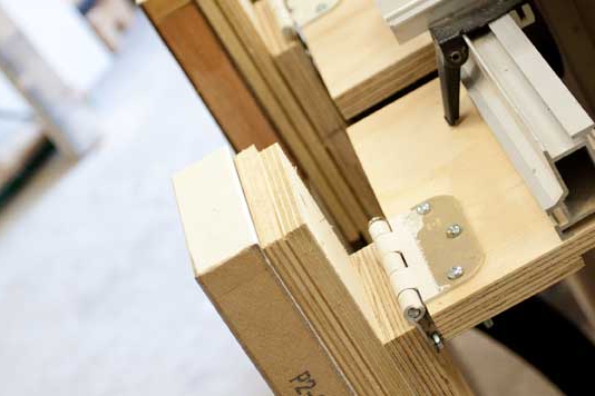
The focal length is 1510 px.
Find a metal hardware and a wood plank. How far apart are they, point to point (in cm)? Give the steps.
Metal hardware: at (426, 256), depth ≈ 97.1 cm
Wood plank: at (483, 196), depth ≈ 98.8 cm
Gap across the image ≈ 5.5 cm
Depth gap = 98.8 − 97.1 = 1.7 cm
Straight-line distance = √(gap across the image² + depth gap²) = √(5.5² + 1.7²) = 5.8 cm
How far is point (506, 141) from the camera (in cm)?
99.5
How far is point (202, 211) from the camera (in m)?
0.909
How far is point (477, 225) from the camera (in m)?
0.971
